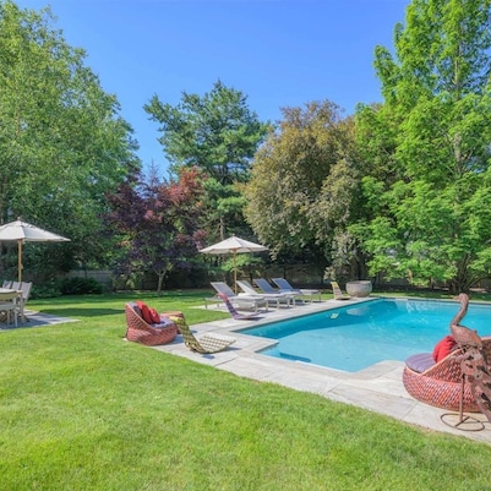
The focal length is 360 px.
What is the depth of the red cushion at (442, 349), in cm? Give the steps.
Endpoints: (432, 357), (454, 339)
Actual span ≈ 31.2 cm
Span in pixels = √((454 − 432)² + (357 − 339)²) = 28 px
Depth = focal length × actual span / span in pixels = 360 × 31.2 / 28 = 401.1 cm
